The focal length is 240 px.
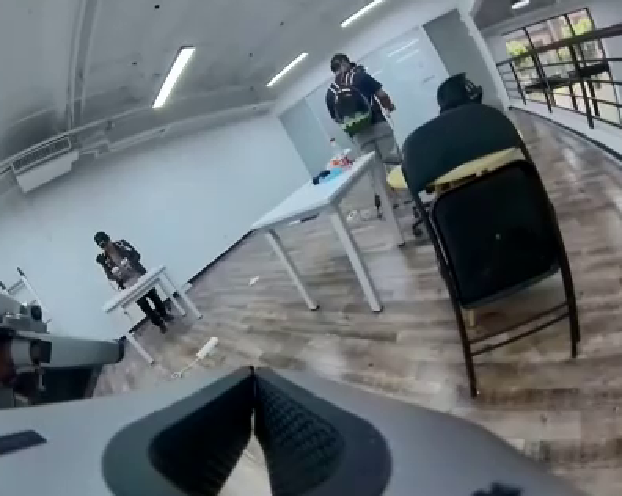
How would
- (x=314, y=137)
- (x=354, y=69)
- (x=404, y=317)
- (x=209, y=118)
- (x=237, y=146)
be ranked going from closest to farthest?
(x=404, y=317), (x=354, y=69), (x=209, y=118), (x=237, y=146), (x=314, y=137)

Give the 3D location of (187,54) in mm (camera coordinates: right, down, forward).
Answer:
(-1362, -2391, 2126)

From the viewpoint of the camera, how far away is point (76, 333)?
2.29 m

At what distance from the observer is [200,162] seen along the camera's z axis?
434.0cm

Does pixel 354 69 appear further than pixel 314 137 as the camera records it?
No

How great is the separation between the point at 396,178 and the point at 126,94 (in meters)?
4.62

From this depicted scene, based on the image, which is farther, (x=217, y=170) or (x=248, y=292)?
(x=217, y=170)

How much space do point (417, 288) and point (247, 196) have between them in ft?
14.39

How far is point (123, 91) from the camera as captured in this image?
108.75 inches

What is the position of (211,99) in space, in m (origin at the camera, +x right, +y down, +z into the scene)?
(-2.031, -3.279, 4.332)

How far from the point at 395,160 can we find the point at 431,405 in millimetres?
1526

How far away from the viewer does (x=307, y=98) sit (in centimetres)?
553.4

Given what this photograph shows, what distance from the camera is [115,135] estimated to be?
282.0 centimetres

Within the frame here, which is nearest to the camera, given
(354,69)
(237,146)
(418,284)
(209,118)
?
(418,284)

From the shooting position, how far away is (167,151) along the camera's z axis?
3842 mm

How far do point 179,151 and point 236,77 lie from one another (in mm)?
2521

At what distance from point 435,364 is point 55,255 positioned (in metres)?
4.51

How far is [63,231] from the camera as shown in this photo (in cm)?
237.6

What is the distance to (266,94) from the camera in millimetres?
5554

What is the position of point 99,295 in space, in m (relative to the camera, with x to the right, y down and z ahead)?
(-3.189, 0.747, 2.668)

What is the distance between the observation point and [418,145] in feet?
2.51

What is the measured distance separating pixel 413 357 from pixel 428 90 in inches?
220.53

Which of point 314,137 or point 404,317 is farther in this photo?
point 314,137
